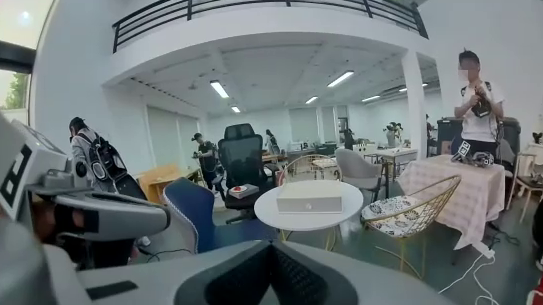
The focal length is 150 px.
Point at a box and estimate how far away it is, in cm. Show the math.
Location: (319, 196)
Edge pixels: (278, 196), (341, 196)
Apparent size = 341 - 278 = 63 px
Real size ≈ 22.9 cm
Depth = focal length * real size / apparent size = 150 * 22.9 / 63 = 54.5 cm
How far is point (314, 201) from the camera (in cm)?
51.9
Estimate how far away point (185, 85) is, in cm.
324.5
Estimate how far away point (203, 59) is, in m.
2.317
